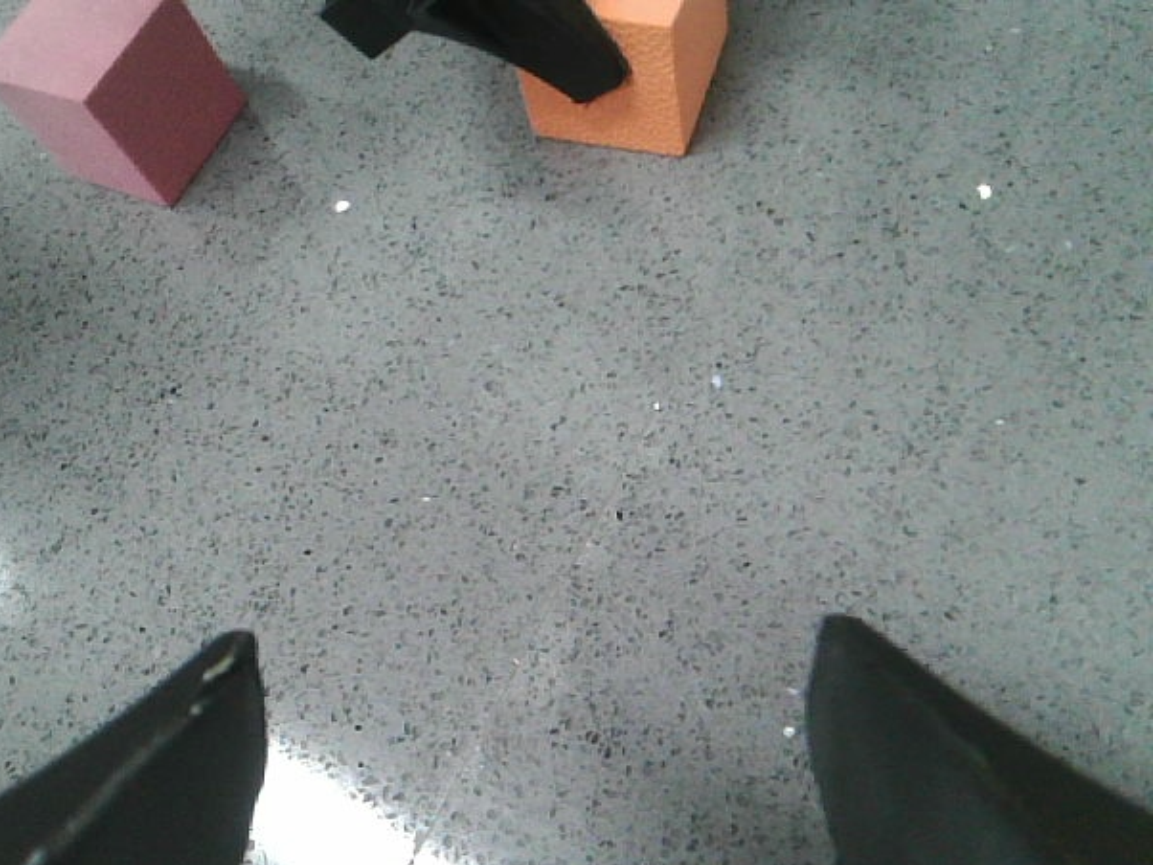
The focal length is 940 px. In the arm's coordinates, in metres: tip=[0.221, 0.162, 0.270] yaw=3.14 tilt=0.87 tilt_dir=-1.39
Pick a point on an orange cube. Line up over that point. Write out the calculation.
Orange cube: at (669, 39)
Spot straight below the gripper: (688, 829)
Offset right in the image ≈ 0.022 m, ignoring height (the point only appears left of the landing spot because of the viewpoint)
Offset up in the image ≈ 0.228 m
Image right, in the arm's axes = (cos(yaw), sin(yaw)) = (cos(3.14), sin(3.14)) = (-1.000, 0.002)
Image up, in the arm's axes = (-sin(yaw), cos(yaw)) = (-0.002, -1.000)
Move = offset right * image right + offset up * image up = 0.022 * (-1.000, 0.002) + 0.228 * (-0.002, -1.000) = (-0.022, -0.228) m
New position = tip + move = (0.221, 0.162) + (-0.022, -0.228) = (0.199, -0.066) m
Distance to move = sqrt((-0.022)^2 + (-0.228)^2) = 0.229 m
Lined up to begin with (within 0.02 m)? 0.229 >= 0.02, so no
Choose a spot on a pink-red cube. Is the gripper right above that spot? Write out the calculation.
Pink-red cube: at (121, 85)
Spot straight below the gripper: (688, 829)
Offset right in the image ≈ -0.175 m
Offset up in the image ≈ 0.254 m
Image right, in the arm's axes = (cos(yaw), sin(yaw)) = (cos(3.14), sin(3.14)) = (-1.000, 0.002)
Image up, in the arm's axes = (-sin(yaw), cos(yaw)) = (-0.002, -1.000)
Move = offset right * image right + offset up * image up = -0.175 * (-1.000, 0.002) + 0.254 * (-0.002, -1.000) = (0.174, -0.254) m
New position = tip + move = (0.221, 0.162) + (0.174, -0.254) = (0.395, -0.092) m
Distance to move = sqrt(0.174^2 + (-0.254)^2) = 0.308 m
Lined up (within 0.02 m)? 0.308 >= 0.02, so no
